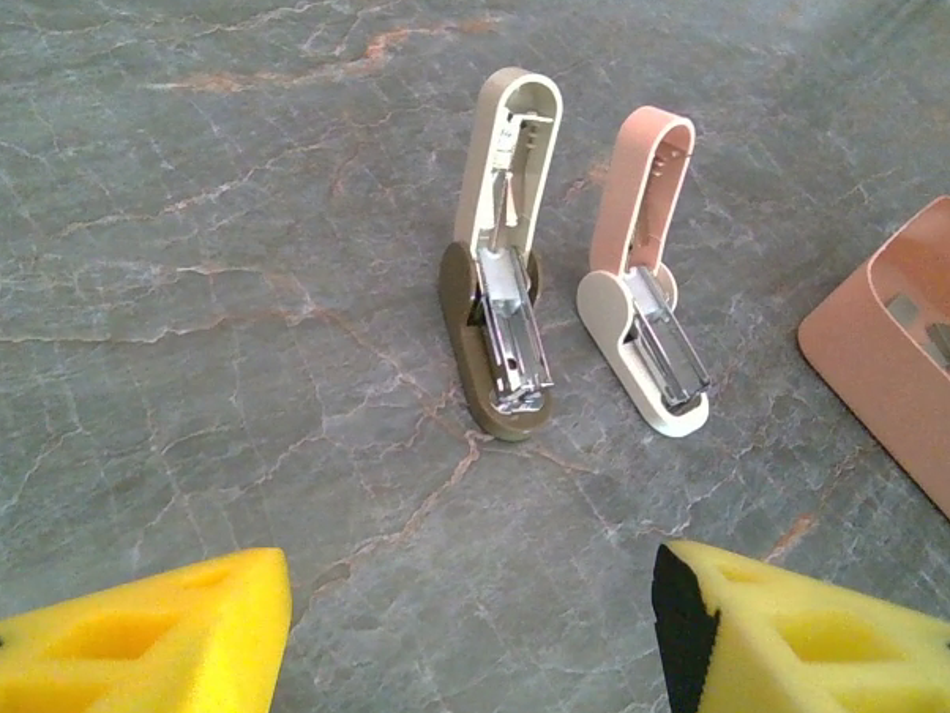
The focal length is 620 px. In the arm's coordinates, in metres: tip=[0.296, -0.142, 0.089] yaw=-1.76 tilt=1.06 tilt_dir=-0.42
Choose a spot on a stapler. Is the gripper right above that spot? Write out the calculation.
Stapler: pixel (644, 291)
Where the gripper would land: (353, 640)
Error right in the picture ≈ 0.091 m
Error up in the picture ≈ 0.118 m
Picture right, in the arm's axes = (cos(yaw), sin(yaw)) = (cos(-1.76), sin(-1.76)) = (-0.188, -0.982)
Picture up, in the arm's axes = (-sin(yaw), cos(yaw)) = (0.982, -0.188)
Move = error right * picture right + error up * picture up = 0.091 * (-0.188, -0.982) + 0.118 * (0.982, -0.188) = (0.099, -0.112) m
New position = tip + move = (0.296, -0.142) + (0.099, -0.112) = (0.395, -0.254) m
Distance to move = sqrt(0.099^2 + (-0.112)^2) = 0.149 m
Lined up (within 0.02 m)? 0.149 >= 0.02, so no
